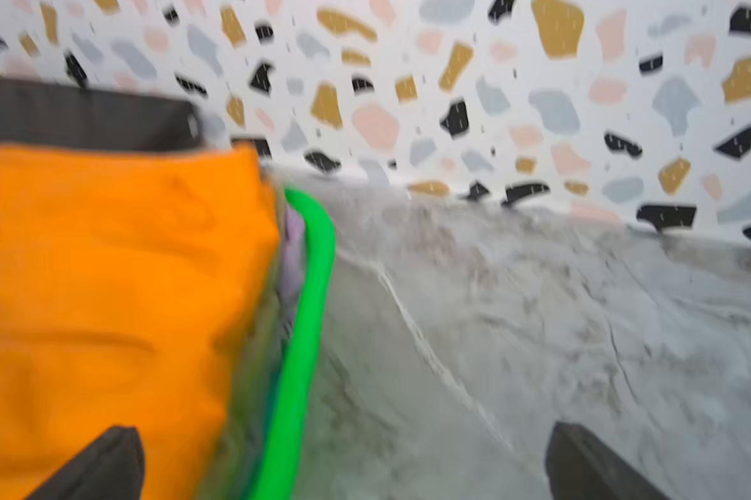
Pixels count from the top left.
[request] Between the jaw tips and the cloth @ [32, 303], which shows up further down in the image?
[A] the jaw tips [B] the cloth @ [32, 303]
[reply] A
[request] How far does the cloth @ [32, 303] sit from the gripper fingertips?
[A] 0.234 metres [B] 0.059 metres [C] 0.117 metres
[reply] A
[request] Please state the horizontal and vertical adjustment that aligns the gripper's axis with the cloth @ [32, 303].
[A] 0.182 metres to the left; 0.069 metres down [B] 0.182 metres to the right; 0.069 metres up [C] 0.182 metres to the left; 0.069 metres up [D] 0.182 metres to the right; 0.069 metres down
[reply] A
